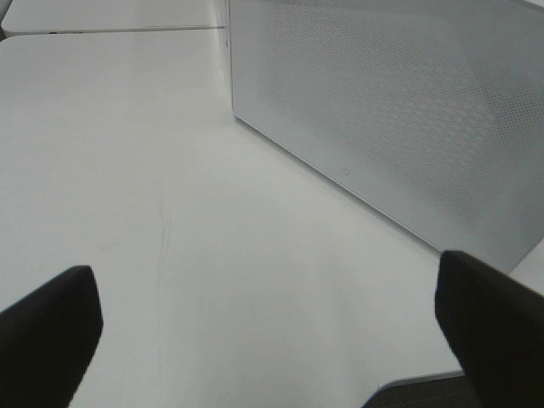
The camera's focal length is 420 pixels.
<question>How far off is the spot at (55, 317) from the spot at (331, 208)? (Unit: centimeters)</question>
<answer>around 37.2 cm</answer>
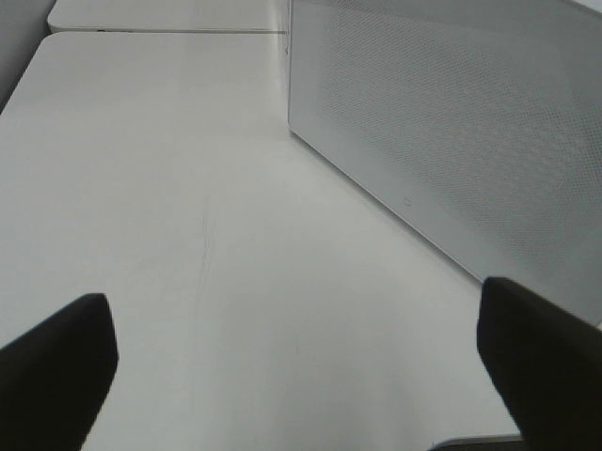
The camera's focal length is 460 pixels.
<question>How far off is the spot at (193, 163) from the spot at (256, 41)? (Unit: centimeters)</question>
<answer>around 27.0 cm</answer>
